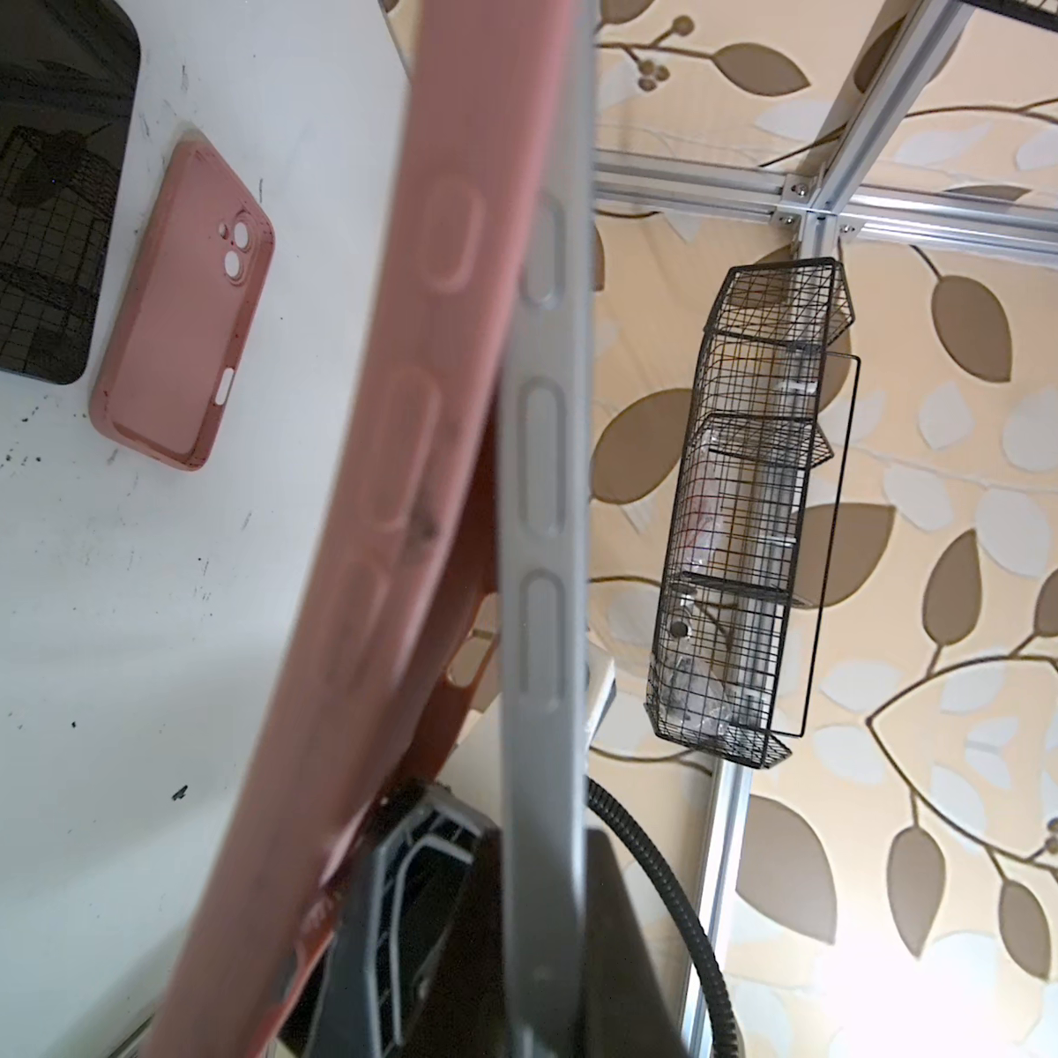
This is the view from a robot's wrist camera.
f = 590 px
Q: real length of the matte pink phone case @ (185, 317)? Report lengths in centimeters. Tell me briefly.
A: A ruler laid along the matte pink phone case @ (185, 317) would read about 15.3 centimetres.
